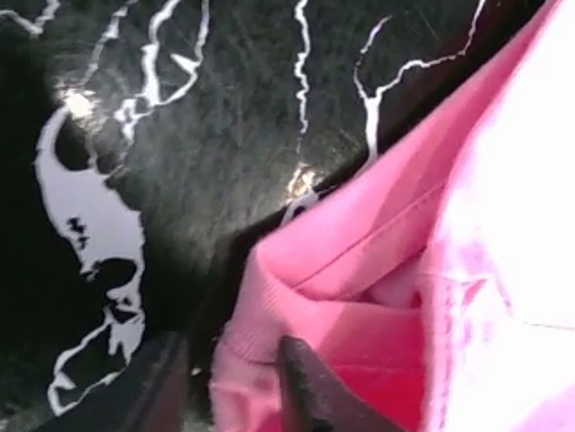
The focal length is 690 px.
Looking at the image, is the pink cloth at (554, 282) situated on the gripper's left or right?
right
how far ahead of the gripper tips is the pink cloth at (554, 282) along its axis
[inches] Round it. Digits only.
1
